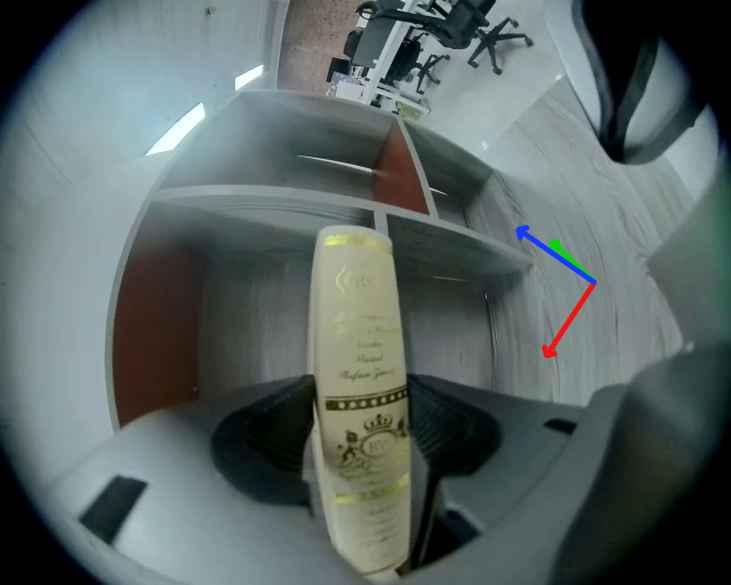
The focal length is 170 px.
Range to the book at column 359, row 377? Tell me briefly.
Depth: 7.2 centimetres.
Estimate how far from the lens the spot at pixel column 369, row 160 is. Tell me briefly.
Approximately 31.9 centimetres.
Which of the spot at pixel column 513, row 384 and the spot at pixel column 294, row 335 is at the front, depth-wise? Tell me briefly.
The spot at pixel column 294, row 335 is closer to the camera.
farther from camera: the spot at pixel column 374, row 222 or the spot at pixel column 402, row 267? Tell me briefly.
The spot at pixel column 402, row 267 is further.
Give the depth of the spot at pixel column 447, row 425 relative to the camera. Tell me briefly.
Maybe 5.3 centimetres.
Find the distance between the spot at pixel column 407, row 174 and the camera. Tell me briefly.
20.5 centimetres or so.
